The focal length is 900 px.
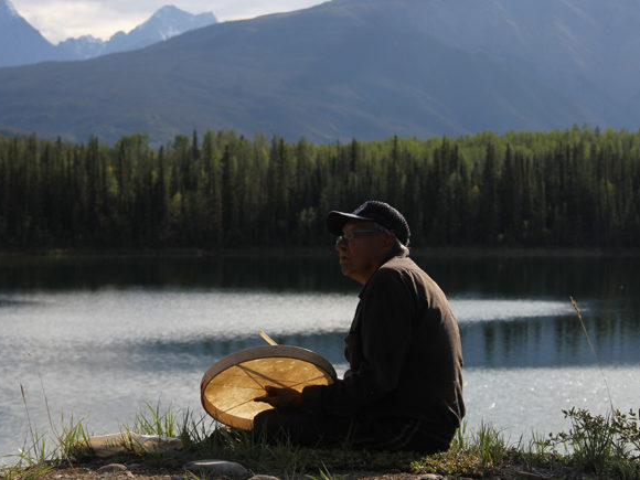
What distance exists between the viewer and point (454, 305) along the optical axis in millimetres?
45624

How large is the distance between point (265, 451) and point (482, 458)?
155 cm

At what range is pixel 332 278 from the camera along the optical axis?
6381cm

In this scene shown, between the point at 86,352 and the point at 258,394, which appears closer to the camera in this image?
the point at 258,394

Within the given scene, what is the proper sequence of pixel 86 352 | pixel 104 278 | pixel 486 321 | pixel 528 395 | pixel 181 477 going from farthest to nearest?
pixel 104 278
pixel 486 321
pixel 86 352
pixel 528 395
pixel 181 477

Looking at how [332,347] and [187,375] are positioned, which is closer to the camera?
[187,375]

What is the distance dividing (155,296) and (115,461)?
44.4 metres

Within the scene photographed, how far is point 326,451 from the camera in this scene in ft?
20.8

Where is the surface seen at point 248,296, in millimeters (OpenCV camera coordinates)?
(-3972, 3144, 50532)

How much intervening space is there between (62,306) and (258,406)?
1574 inches

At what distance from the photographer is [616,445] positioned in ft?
22.9

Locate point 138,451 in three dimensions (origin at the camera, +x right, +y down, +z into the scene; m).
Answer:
(-1.35, 1.58, 6.75)

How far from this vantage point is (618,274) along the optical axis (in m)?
66.6

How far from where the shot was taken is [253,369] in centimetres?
668

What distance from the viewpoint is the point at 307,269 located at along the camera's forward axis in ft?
243

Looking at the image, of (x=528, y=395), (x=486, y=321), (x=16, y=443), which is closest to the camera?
(x=16, y=443)

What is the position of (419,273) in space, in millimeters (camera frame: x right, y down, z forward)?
(677, 225, 6120)

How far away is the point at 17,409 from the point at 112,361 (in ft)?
25.9

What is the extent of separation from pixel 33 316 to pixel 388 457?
36730 millimetres

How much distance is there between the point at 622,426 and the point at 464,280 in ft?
178

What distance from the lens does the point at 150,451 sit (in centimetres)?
670

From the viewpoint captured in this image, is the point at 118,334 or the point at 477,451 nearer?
the point at 477,451

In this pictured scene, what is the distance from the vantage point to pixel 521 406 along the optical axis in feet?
68.3
